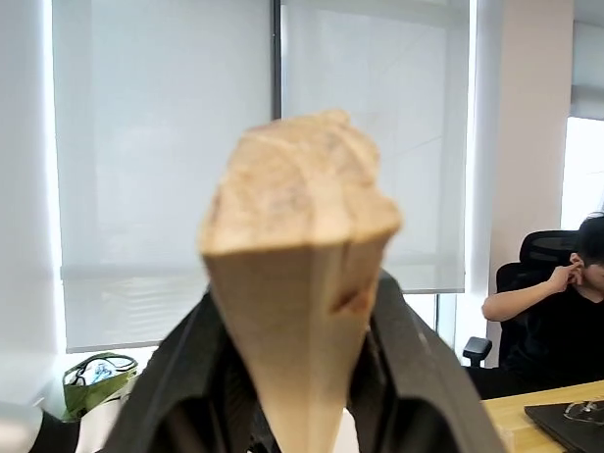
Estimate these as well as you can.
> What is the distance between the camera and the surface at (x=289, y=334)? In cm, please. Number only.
5.9
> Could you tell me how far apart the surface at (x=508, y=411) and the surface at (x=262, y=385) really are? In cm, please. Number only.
87.7
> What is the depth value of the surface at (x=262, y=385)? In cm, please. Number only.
6.6
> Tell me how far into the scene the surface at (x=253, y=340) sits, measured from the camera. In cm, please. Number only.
6.0
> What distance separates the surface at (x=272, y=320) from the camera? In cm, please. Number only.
5.9
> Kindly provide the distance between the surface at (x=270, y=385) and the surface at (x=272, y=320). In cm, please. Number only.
1.9
